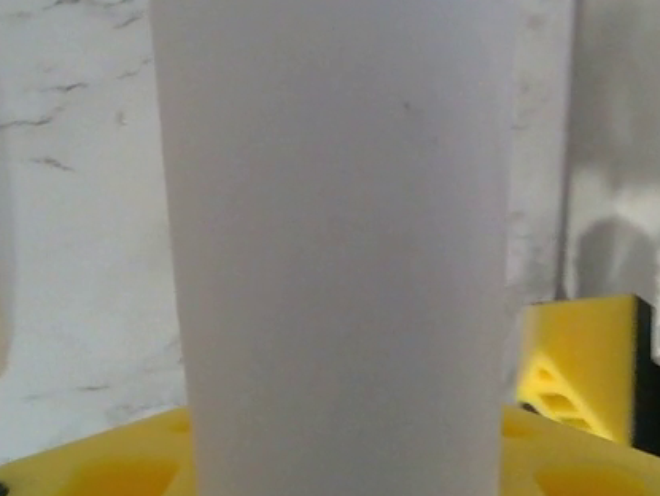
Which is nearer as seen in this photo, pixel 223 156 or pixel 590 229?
pixel 223 156

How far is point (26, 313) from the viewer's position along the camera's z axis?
0.17 metres

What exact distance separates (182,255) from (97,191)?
141 mm

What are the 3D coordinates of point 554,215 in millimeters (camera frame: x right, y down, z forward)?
(178, -26, 486)

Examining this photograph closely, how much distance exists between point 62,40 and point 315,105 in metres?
0.15

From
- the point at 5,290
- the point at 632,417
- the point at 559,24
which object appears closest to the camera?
the point at 5,290

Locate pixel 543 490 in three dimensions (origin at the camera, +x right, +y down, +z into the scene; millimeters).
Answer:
(23, 26, 67)

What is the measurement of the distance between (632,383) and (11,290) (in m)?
0.19

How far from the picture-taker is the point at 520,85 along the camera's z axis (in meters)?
0.39

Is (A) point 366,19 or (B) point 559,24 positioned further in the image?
(B) point 559,24

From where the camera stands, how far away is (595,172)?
1.742 ft

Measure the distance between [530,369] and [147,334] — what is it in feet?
0.40

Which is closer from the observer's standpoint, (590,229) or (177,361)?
(177,361)

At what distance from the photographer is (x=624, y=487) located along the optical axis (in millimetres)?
68

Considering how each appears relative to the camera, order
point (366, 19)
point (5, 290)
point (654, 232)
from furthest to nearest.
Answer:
point (654, 232) → point (5, 290) → point (366, 19)

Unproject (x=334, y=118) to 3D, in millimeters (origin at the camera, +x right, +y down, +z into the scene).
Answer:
(0, -10, 46)

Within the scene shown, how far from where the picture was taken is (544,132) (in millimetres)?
440

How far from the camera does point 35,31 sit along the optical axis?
6.29 inches

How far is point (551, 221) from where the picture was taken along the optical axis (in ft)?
1.58

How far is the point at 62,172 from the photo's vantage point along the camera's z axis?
173 mm

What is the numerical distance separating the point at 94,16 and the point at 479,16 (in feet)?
0.50

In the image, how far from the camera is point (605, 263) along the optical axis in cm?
55.3
